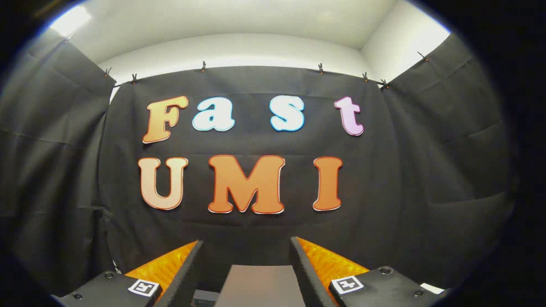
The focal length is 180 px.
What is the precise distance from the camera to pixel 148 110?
34.45 inches

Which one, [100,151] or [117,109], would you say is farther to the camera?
[117,109]

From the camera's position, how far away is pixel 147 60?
1.423 metres

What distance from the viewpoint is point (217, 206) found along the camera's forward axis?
29.76 inches

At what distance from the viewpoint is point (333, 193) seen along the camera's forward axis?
859mm

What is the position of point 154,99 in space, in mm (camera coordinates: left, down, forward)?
(740, -421, 907)

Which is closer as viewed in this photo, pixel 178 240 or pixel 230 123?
pixel 178 240

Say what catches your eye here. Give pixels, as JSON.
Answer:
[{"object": "white ceiling", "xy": [244, 14]}, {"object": "small square marker tag", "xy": [144, 287]}, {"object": "washing machine", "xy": [261, 305]}]

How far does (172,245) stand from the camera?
0.659m

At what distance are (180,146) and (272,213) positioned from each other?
608 millimetres

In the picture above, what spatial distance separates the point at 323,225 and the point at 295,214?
16.8 centimetres

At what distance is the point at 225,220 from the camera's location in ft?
2.448

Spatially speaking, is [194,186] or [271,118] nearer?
[194,186]

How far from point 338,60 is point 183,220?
2378mm

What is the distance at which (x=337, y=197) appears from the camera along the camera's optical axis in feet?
2.811

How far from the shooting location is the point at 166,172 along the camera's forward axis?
0.779 meters

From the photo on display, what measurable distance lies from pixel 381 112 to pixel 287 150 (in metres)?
0.825

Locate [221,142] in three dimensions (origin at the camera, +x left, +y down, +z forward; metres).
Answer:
(0.258, -0.066, 0.869)
